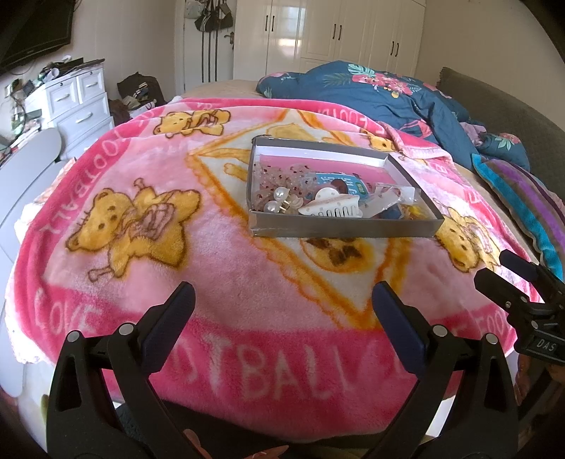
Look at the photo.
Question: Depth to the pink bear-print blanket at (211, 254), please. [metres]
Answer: 0.233 metres

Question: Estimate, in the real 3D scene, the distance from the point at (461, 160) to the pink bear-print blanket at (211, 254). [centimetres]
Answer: 88.9 centimetres

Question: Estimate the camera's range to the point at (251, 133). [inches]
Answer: 19.7 inches

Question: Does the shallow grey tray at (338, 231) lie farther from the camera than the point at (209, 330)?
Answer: yes

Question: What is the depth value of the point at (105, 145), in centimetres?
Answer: 33.1 centimetres

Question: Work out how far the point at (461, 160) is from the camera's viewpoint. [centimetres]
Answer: 59.6 centimetres

